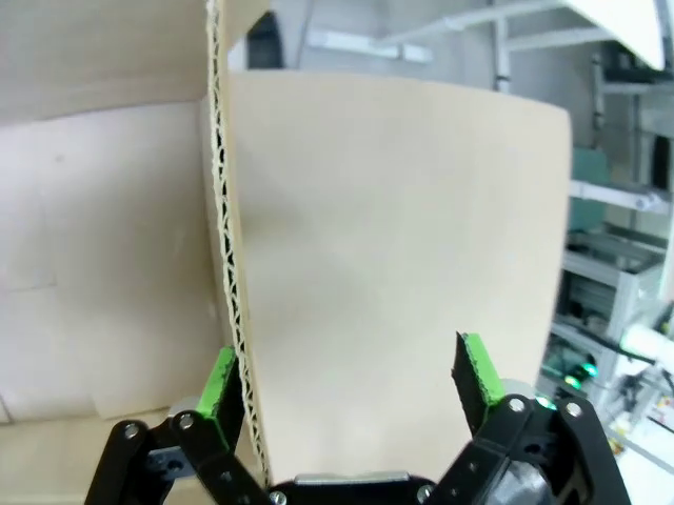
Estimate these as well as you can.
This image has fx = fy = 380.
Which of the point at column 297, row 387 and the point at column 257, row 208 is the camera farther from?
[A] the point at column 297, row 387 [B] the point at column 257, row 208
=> [A] the point at column 297, row 387
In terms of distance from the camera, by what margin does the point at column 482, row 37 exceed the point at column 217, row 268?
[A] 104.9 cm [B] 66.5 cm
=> [A] 104.9 cm
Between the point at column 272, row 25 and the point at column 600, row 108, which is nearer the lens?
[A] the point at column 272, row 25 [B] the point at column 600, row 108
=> [A] the point at column 272, row 25
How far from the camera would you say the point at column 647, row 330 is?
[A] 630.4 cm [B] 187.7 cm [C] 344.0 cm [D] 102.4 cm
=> [D] 102.4 cm
